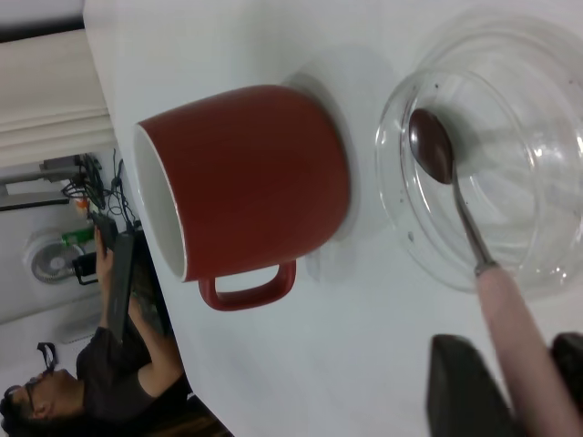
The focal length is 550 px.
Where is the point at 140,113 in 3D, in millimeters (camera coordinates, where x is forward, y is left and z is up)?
(631, 166, 126)

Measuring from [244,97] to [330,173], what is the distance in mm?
53

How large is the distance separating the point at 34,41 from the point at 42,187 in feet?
4.201

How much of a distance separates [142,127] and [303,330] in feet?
0.622

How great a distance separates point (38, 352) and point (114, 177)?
1570 millimetres

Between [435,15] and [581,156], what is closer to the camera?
[581,156]

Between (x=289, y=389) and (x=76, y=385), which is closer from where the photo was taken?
(x=289, y=389)

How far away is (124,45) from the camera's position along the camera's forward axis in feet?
2.006

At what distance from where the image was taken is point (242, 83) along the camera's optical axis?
0.352 metres

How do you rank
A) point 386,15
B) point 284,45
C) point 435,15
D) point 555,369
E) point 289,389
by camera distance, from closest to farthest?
point 555,369, point 435,15, point 386,15, point 284,45, point 289,389

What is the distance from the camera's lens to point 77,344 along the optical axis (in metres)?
2.658

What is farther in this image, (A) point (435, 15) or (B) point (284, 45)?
(B) point (284, 45)

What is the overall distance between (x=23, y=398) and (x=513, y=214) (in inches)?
79.85

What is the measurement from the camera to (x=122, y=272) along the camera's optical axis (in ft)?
4.275

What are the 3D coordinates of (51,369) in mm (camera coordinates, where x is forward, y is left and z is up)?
(2591, 1090, -674)

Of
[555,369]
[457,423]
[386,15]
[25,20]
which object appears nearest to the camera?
[457,423]

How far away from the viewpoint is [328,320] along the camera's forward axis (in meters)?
0.338

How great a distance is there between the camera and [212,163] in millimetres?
233

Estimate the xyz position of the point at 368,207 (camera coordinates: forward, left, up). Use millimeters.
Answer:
(262, -39, 8)

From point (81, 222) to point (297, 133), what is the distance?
2.479 metres

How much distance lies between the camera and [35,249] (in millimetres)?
2528

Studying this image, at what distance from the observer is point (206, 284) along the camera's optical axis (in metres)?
0.291

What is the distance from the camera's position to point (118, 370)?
6.094 feet
